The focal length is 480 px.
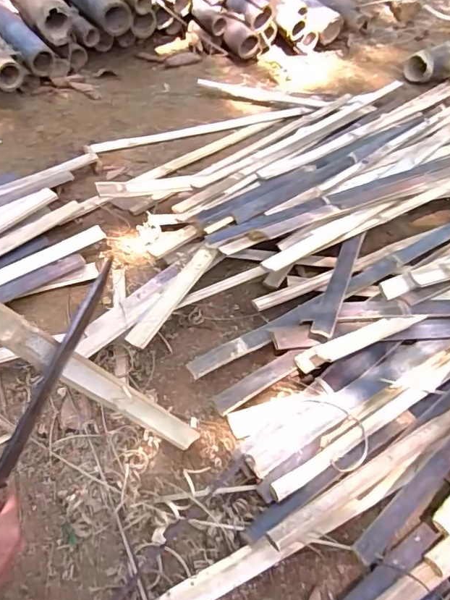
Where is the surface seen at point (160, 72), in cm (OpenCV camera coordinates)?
(-19.6, -67.4, 140.3)

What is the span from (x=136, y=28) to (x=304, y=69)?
552mm

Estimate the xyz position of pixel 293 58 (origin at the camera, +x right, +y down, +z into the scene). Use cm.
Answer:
(21.5, -78.4, 158.1)

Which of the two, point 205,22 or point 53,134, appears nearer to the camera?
point 53,134

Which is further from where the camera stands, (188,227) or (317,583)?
(188,227)

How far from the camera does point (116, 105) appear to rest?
1.284 m

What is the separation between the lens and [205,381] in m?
0.769

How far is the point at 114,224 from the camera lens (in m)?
0.994

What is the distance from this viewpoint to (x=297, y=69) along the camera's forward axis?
1559 millimetres

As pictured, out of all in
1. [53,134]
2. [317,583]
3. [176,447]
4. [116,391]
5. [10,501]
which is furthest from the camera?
[53,134]

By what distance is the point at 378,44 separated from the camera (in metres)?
1.776

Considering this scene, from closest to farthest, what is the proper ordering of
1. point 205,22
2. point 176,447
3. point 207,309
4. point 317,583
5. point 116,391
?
point 116,391 < point 317,583 < point 176,447 < point 207,309 < point 205,22

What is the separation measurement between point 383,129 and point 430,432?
848 millimetres

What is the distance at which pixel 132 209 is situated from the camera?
1.015 meters

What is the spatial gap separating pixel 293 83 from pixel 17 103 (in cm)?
81.8

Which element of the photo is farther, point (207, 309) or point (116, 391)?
point (207, 309)

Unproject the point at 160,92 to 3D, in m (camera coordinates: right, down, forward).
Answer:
(-0.185, -0.589, 1.342)

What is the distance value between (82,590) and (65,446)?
181 millimetres

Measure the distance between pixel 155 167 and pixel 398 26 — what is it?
127.6 cm

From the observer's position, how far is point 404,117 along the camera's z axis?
135.3 centimetres

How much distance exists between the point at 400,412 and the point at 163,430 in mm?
359

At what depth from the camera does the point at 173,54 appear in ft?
4.753

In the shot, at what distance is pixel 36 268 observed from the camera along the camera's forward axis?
2.742 ft
